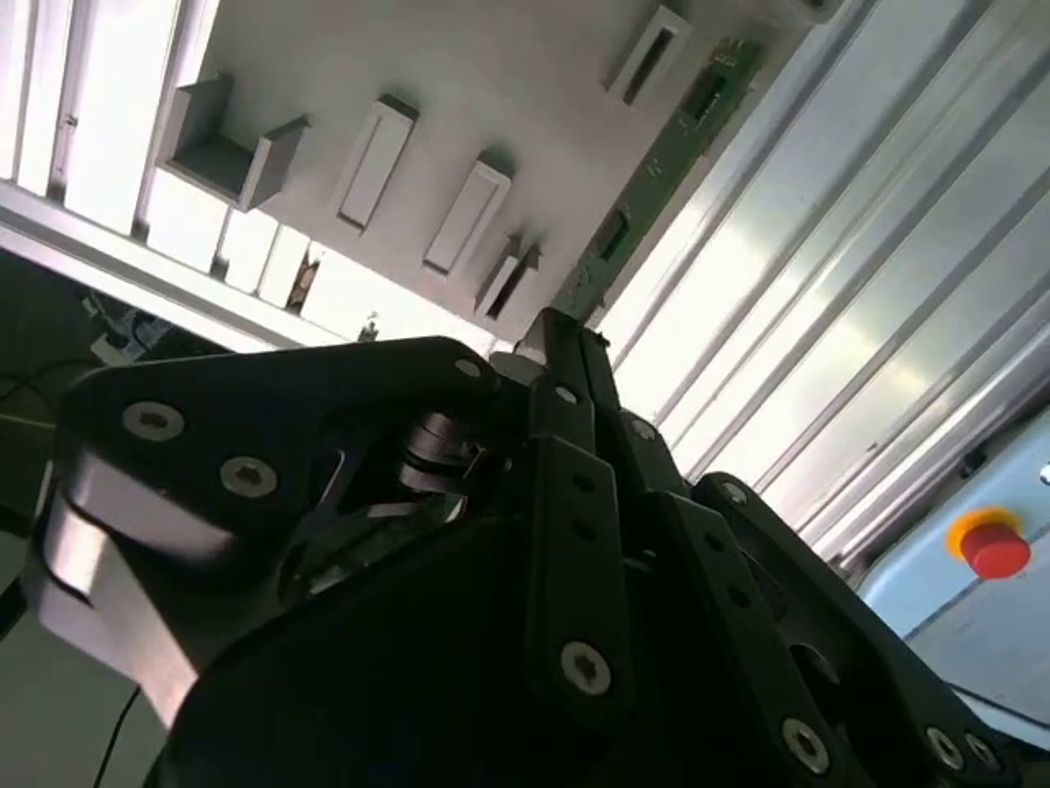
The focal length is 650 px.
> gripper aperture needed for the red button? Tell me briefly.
Approximately 2.7 cm.
